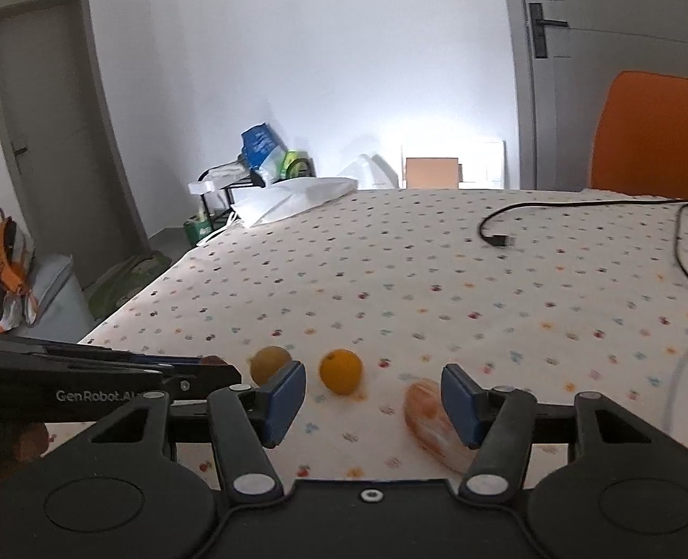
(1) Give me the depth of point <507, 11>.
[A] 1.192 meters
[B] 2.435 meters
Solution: A
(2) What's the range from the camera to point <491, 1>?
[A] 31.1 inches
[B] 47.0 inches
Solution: B
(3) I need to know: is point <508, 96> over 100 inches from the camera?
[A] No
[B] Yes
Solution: A
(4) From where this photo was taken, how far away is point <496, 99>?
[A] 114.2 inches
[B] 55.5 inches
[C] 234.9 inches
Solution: B
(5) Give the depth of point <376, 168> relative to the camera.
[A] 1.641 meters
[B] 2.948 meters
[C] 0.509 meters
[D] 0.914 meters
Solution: A
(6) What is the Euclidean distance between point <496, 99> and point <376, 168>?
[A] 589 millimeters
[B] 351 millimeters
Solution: A
